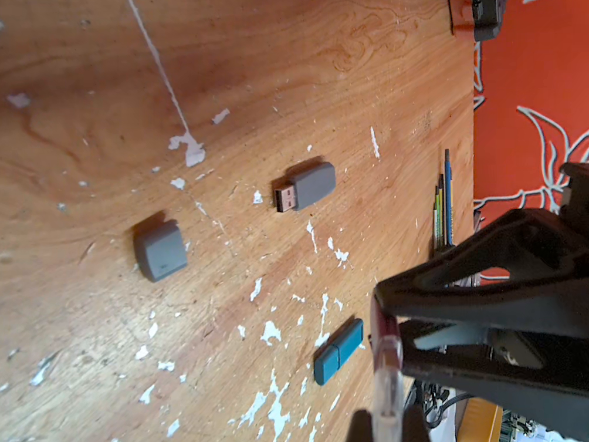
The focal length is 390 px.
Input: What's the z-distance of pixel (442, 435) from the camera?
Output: approximately 25.2 inches
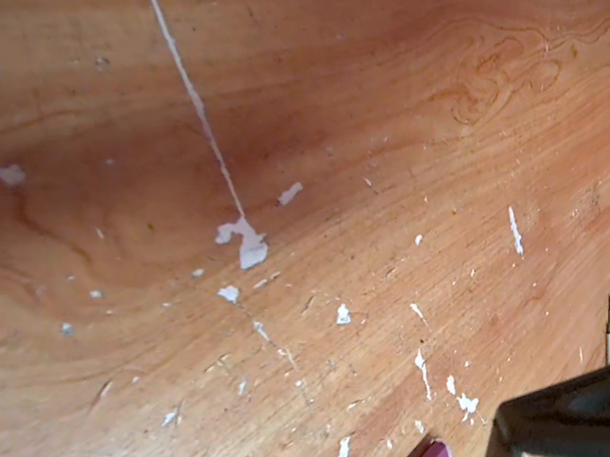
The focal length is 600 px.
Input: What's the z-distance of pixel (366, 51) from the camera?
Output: approximately 8.3 inches
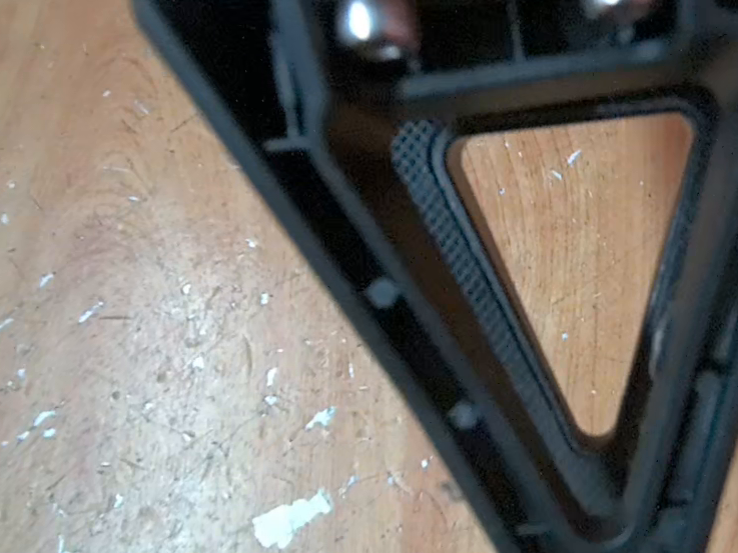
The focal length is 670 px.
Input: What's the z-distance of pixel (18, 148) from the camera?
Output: approximately 9.9 inches
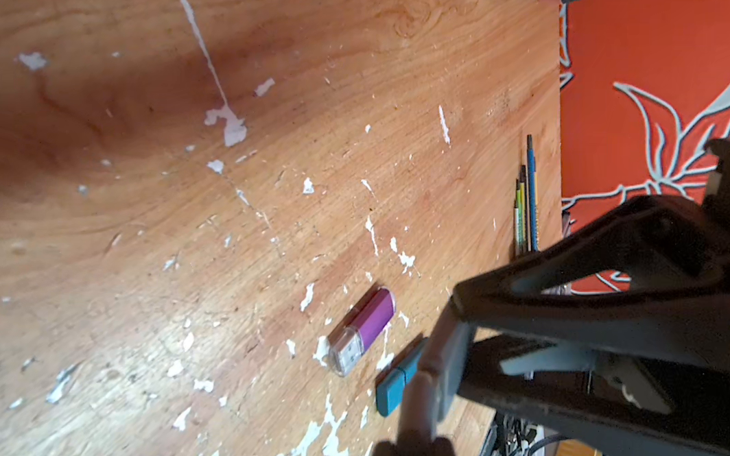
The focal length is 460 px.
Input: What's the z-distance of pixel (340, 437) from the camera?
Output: approximately 9.2 inches
